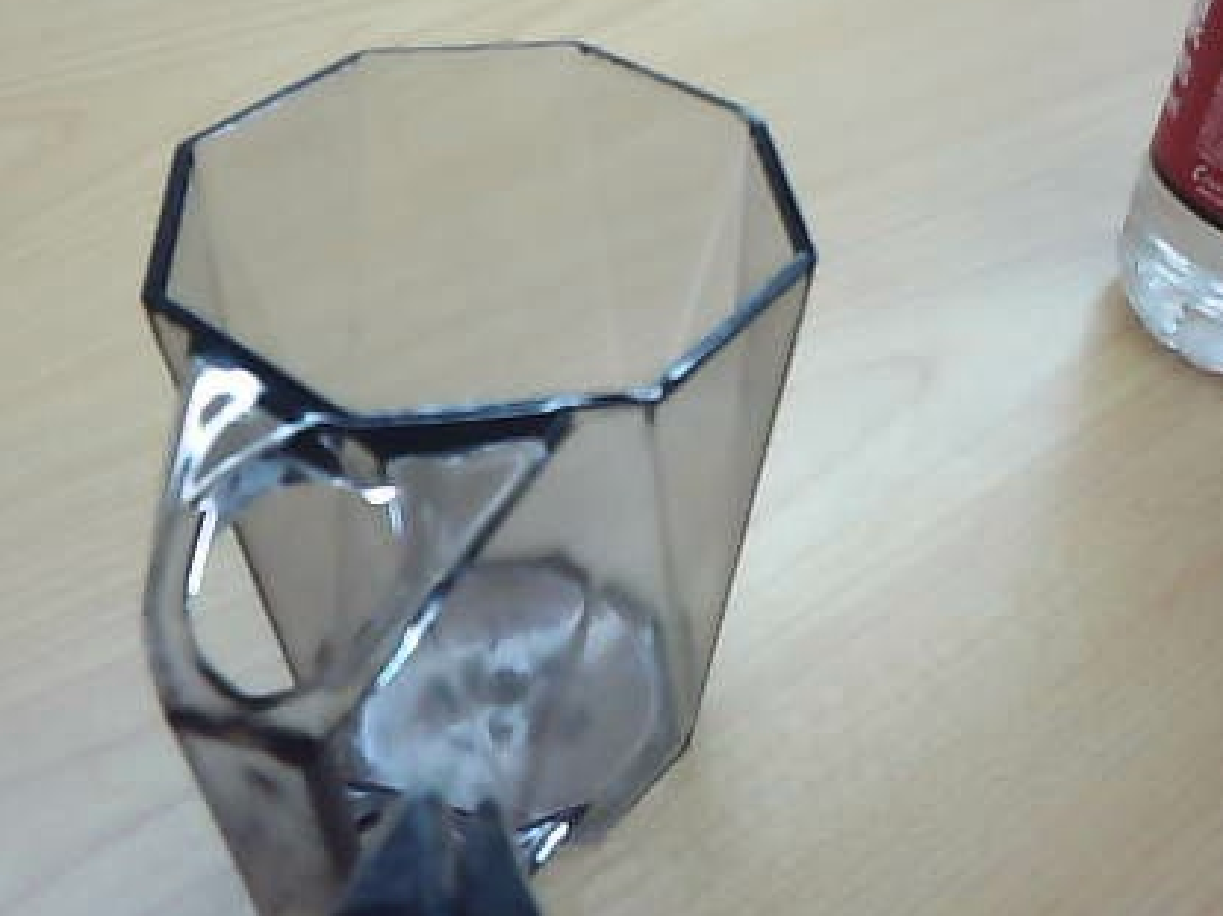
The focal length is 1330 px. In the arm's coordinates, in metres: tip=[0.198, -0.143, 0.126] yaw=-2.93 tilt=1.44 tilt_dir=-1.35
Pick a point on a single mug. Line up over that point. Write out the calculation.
Single mug: at (475, 431)
Where the gripper would land: below the picture
Gap right in the picture ≈ -0.002 m
Gap up in the picture ≈ 0.046 m
Picture right, in the arm's axes = (cos(yaw), sin(yaw)) = (cos(-2.93), sin(-2.93)) = (-0.978, -0.210)
Picture up, in the arm's axes = (-sin(yaw), cos(yaw)) = (0.210, -0.978)
Move = gap right × picture right + gap up × picture up = -0.002 × (-0.978, -0.210) + 0.046 × (0.210, -0.978) = (0.012, -0.045) m
New position = tip + move = (0.198, -0.143) + (0.012, -0.045) = (0.210, -0.188) m
Length of the move = √(0.012² + (-0.045)²) = 0.047 m
Lined up before the move (within 0.02 m)? 0.047 ≥ 0.02, so no
